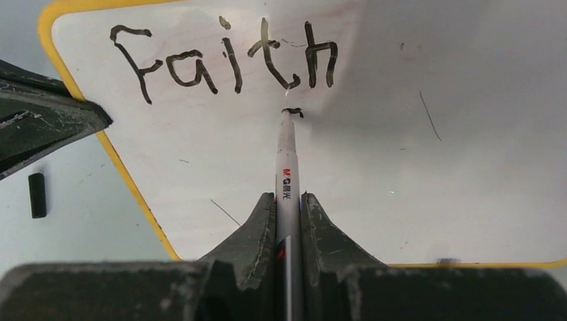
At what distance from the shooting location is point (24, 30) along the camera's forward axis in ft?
1.222

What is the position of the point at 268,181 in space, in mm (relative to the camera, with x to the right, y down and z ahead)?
(-9, 13, 214)

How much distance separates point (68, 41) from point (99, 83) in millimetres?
23

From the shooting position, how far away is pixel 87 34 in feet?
0.528

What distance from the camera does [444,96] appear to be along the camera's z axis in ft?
0.539

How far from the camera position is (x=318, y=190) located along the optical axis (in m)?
0.215

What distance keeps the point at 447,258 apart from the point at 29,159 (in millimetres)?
273

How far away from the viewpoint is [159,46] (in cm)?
16.2

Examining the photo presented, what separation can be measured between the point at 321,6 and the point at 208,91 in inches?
2.69

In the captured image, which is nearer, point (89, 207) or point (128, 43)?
point (128, 43)

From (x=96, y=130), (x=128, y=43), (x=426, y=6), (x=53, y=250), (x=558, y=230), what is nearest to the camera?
(x=426, y=6)

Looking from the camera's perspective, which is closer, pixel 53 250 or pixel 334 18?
pixel 334 18

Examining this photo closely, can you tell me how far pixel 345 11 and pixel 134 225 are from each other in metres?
0.268

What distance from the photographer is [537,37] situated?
14.2cm

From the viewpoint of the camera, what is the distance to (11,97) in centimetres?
17.0

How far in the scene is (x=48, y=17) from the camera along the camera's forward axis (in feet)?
0.513

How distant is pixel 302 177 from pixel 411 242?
0.319 feet

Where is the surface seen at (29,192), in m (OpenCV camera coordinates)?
(-0.246, 0.031, 0.343)

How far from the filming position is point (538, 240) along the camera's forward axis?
0.751 ft

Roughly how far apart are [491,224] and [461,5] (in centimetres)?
14.9

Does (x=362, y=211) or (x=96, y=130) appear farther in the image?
(x=362, y=211)

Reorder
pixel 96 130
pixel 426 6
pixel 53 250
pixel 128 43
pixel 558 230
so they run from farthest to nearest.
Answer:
pixel 53 250
pixel 558 230
pixel 96 130
pixel 128 43
pixel 426 6

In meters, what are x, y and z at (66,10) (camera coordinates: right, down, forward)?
(-0.094, -0.065, 0.154)
